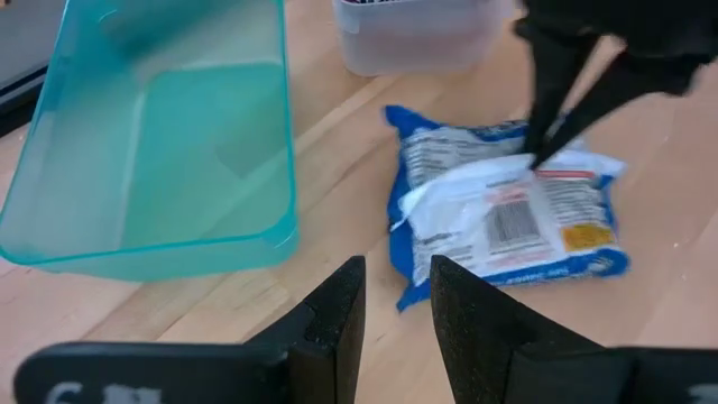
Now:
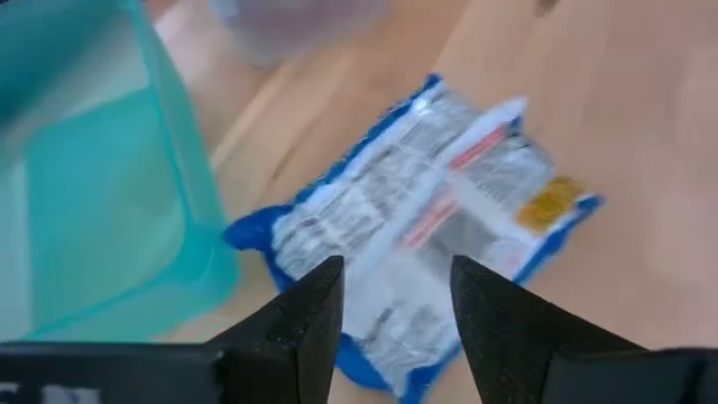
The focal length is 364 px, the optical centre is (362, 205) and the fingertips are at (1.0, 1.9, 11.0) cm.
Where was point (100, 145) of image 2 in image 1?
[208, 101]
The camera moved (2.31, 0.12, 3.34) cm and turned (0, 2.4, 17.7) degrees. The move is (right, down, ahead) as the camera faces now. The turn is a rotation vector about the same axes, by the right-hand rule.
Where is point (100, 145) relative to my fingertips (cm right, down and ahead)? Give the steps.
In image 1: (208, 101)
Lens distortion: small
Corrected for the turn = (208, 101) rotated by (0, -2.4, -17.7) degrees = (165, 154)
Disparity in x = 165 - 100 = 65 px
Pixels from centre = 165 - 362 = -197 px
Depth = (focal length * move right - pixels from centre * move ahead) / disparity = (364 * 2.31 - (-197) * 3.34) / 65 = (840.84 - (-657.98)) / 65 = 1498.82 / 65 = 23.1 cm
Right of the camera ≈ -16.8 cm
Down from the camera ≈ -3.9 cm
Offset = (right, down, depth) - fingertips = (-16.8, -3.9, 23.1) - (1.0, 1.9, 11.0) = (-17.8, -5.8, 12.1) cm
Is that point where the fingertips would close? no
